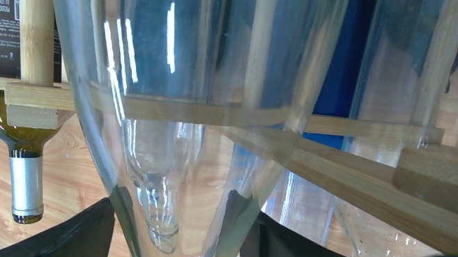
1. From the fingertips, how far forward (along the gripper axis) is the dark green wine bottle? (Unit: inches)
approx. 4.3 inches
2. What distance separates the wine rack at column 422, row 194 from the camera? (Unit: inches)
approx. 2.4 inches
3. How far to the side of the end effector does the wine rack lie? (Unit: inches)
2.1 inches to the right
